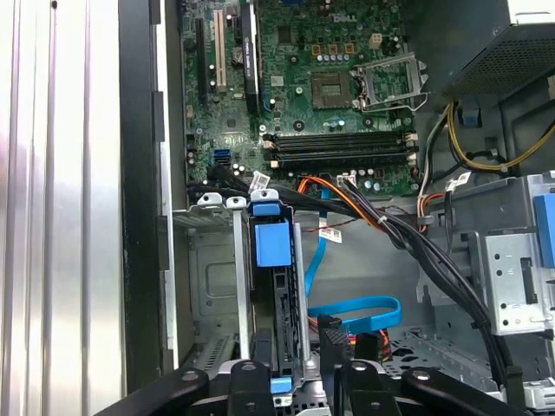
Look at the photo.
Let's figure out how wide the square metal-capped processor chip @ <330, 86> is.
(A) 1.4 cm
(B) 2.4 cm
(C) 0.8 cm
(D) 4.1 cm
D
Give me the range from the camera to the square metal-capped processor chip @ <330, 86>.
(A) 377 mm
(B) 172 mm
A
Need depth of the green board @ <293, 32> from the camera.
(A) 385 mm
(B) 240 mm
A
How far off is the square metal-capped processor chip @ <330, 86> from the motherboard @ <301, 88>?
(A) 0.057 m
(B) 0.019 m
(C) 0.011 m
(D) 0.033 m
D
